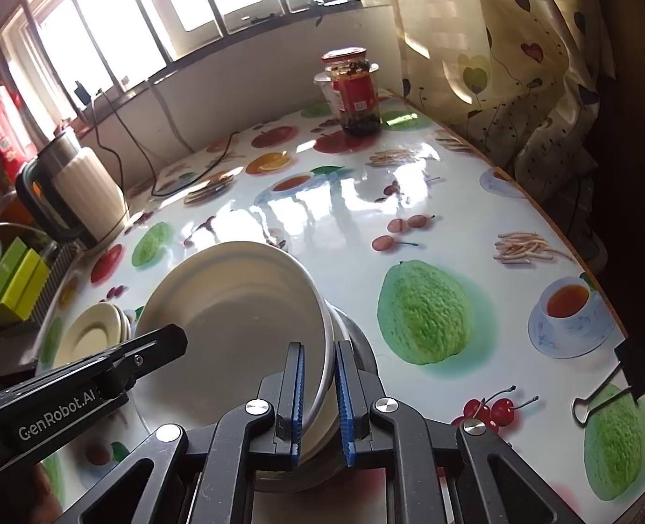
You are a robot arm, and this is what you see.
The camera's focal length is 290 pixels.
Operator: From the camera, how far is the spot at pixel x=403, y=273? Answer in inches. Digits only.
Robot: 9.1
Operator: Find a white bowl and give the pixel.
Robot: x=230, y=313
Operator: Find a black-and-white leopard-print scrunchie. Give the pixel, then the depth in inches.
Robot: no black-and-white leopard-print scrunchie in this image
